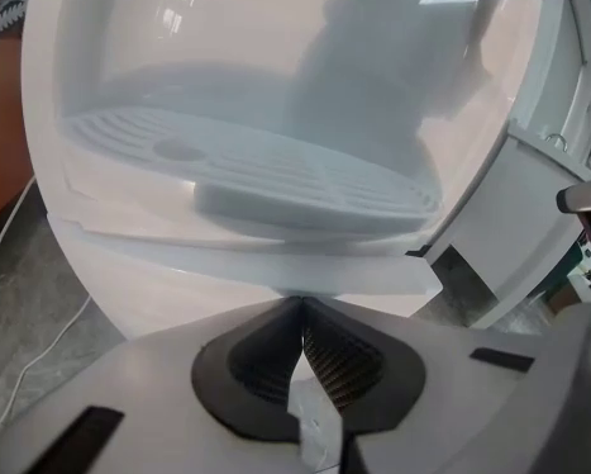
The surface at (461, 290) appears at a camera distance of 95.9 centimeters.
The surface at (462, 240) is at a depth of 77.7 centimeters.
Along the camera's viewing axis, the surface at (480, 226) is 69.5 centimeters out.
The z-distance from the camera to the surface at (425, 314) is 70.6 centimeters.
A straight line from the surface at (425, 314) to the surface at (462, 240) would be 42.6 centimeters long.
